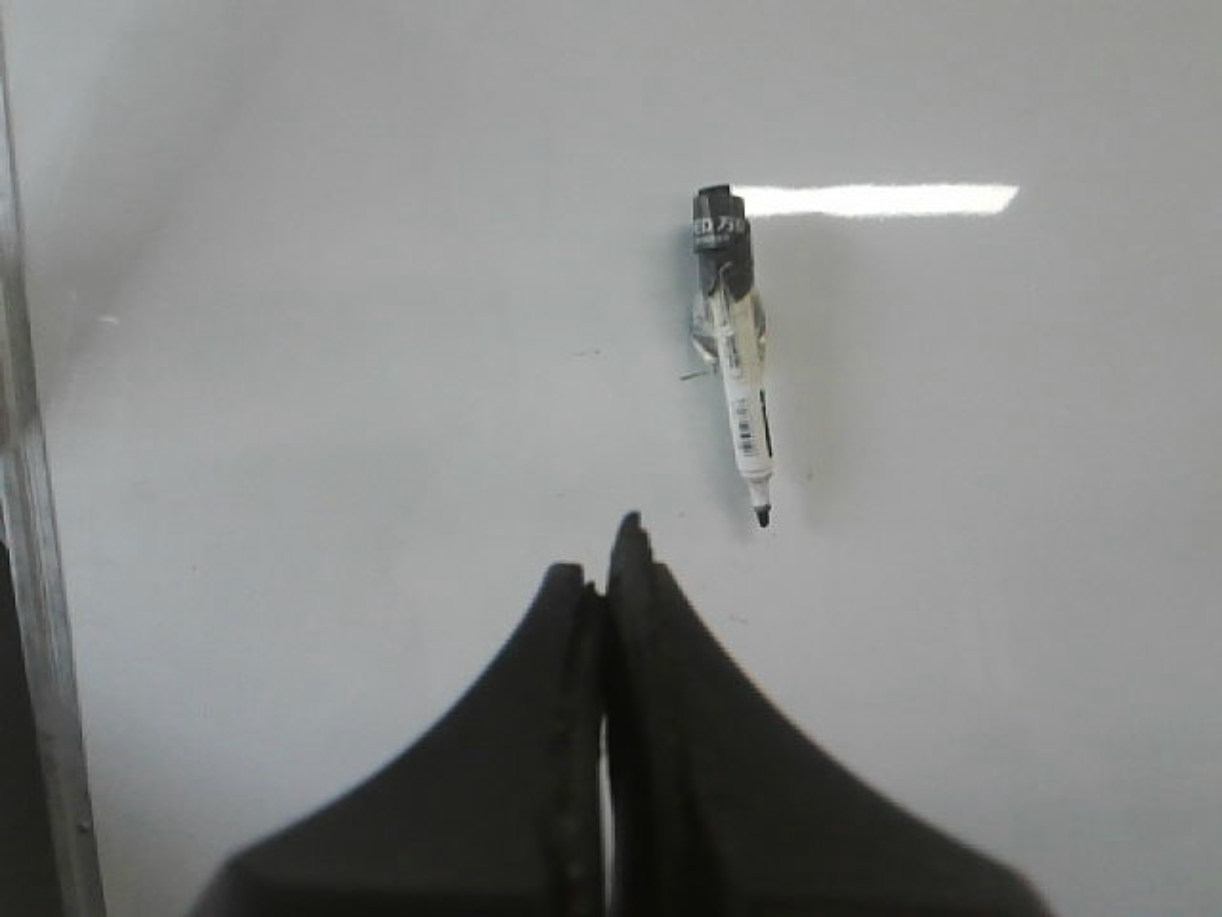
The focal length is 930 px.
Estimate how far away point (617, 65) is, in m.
0.370
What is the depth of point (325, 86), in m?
0.374
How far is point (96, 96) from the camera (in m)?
0.377
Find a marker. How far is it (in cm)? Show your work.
Location: (728, 314)
Edges: (719, 185), (737, 468)
Apparent size = √((737 - 719)² + (468 - 185)²) = 284 px
Real size ≈ 11.1 cm
Distance from the camera = focal length · real size / apparent size = 930 · 11.1 / 284 = 36.3 cm
